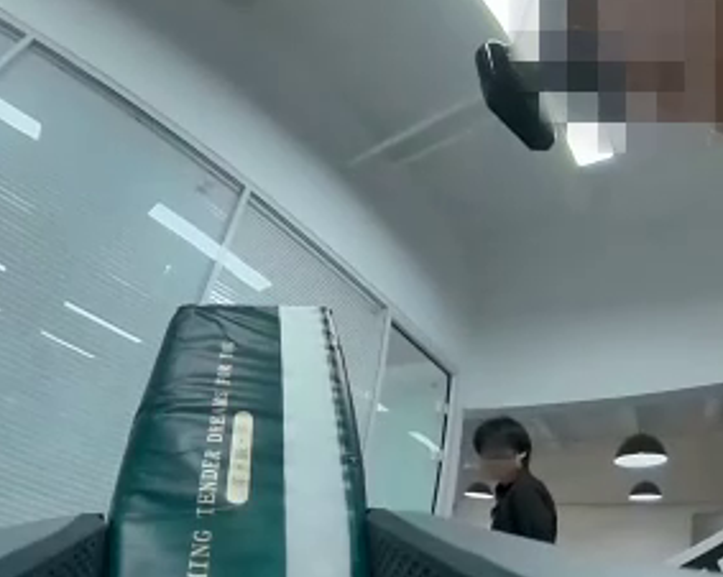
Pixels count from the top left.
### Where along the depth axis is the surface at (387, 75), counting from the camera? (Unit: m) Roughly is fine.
2.4 m.

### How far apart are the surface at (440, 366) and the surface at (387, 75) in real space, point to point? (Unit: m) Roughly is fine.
Around 2.0 m, point to point.

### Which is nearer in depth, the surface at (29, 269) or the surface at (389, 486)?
Looks like the surface at (29, 269).

